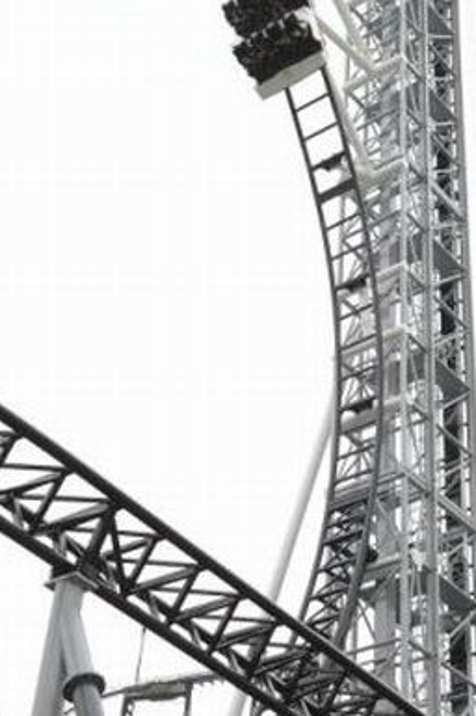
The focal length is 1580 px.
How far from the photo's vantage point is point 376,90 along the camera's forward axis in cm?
2649

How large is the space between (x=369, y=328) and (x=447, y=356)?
187cm

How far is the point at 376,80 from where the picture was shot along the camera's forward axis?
26282mm

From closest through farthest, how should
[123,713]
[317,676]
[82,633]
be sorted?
[82,633], [317,676], [123,713]

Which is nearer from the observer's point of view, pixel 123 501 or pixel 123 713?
pixel 123 501

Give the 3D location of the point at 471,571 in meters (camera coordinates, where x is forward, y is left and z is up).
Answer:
(22.21, -3.28, -3.00)

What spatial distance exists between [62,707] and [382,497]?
9.70 metres

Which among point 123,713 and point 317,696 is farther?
point 123,713

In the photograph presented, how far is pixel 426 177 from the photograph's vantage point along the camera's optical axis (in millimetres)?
24812

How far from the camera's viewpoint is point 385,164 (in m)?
24.7

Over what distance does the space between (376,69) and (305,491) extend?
763cm

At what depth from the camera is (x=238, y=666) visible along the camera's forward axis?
14861 millimetres

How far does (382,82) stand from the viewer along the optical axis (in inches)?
1037

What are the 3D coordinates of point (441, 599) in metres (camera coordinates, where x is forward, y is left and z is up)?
(21.76, -2.80, -3.32)

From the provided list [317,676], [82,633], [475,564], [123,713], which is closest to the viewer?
[82,633]

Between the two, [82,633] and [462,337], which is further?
[462,337]

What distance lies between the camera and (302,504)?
73.0ft

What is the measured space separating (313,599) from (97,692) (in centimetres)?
811

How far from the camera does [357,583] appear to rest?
19375 mm

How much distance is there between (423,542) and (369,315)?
137 inches

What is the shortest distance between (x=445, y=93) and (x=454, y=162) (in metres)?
1.49

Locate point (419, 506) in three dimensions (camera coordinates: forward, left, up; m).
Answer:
(21.99, -2.52, -2.07)

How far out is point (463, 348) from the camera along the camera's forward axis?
79.5 feet
